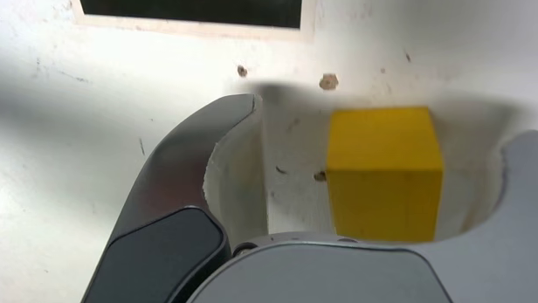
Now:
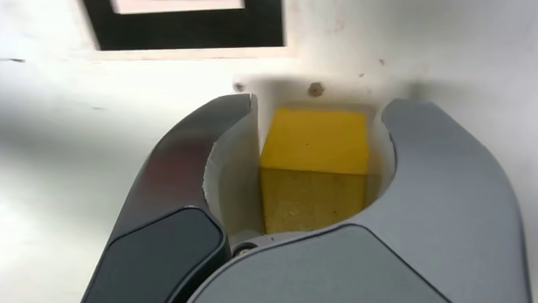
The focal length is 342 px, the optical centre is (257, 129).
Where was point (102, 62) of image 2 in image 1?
[89, 27]
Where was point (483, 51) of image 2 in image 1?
[527, 56]
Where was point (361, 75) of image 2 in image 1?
[382, 70]
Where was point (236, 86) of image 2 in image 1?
[239, 69]
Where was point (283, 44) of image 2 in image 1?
[298, 26]
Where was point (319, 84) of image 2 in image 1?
[333, 75]
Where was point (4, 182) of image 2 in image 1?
out of view
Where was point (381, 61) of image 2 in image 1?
[407, 56]
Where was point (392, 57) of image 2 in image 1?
[421, 53]
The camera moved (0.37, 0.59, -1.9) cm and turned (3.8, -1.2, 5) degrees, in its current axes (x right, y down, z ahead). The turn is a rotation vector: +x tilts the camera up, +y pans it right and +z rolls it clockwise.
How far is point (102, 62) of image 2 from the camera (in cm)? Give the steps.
In image 1: (89, 27)
Lens distortion: small
Without the rotation = (89, 27) rotated by (-3.8, 1.2, -5) degrees = (93, 66)
Shift in x = 93 - 102 = -9 px, too small to triangulate
Depth by eye ~ 18.0 cm
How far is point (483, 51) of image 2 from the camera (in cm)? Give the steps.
In image 1: (527, 56)
Lens distortion: small
Without the rotation = (527, 56) rotated by (-3.8, 1.2, -5) degrees = (528, 55)
Shift in x = 528 - 483 = 45 px
Pixels from centre = 528 - 257 = 271 px
Depth = (focal length * move right - pixels from centre * move ahead) / shift = (342 * 0.37 - 271 * (-1.9)) / 45 = (126.54 - (-514.9)) / 45 = 641.44 / 45 = 14.3 cm
